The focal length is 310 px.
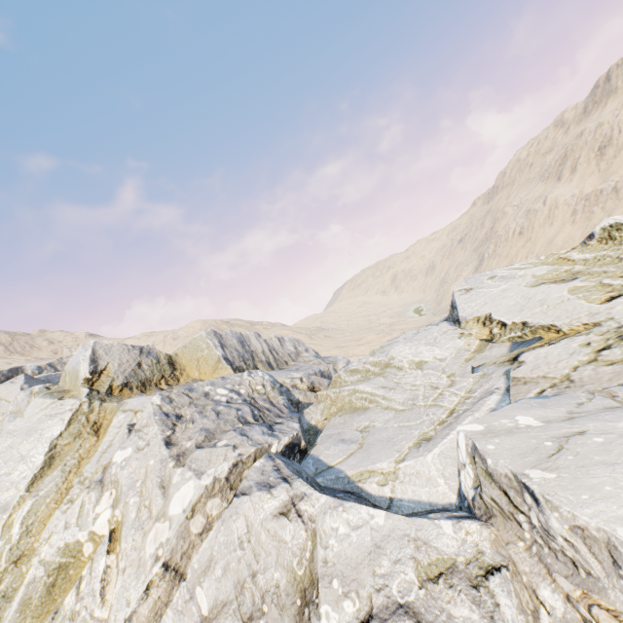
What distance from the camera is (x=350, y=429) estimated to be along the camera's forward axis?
36.3ft

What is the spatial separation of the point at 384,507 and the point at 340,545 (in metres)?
2.81

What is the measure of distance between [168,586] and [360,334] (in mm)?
62069

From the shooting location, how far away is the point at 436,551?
4461mm

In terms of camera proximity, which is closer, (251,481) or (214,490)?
(251,481)

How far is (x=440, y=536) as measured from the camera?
4.56m

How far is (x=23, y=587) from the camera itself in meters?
7.43

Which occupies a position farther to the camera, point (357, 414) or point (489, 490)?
point (357, 414)

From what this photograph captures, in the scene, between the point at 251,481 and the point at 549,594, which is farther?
the point at 251,481

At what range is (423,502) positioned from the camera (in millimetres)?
6773

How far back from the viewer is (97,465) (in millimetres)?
13094

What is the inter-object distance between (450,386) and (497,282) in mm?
5514

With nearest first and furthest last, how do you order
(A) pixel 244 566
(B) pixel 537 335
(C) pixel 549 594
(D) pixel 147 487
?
(C) pixel 549 594 < (A) pixel 244 566 < (D) pixel 147 487 < (B) pixel 537 335

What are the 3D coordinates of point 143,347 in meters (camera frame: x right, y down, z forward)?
(-10.43, 2.21, 19.34)

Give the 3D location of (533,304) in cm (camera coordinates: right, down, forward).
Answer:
(715, -23, 1001)

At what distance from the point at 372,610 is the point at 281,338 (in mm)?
24770

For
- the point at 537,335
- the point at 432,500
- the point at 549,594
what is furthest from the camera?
the point at 537,335

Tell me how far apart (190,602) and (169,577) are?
1277 mm

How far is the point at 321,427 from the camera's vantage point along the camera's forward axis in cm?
1381

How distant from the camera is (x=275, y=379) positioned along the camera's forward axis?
16.3 metres

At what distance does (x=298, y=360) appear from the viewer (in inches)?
1058

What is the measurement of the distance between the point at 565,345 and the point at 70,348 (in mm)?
97306

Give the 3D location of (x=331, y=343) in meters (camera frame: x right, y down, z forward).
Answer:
(3.95, 6.27, 61.69)
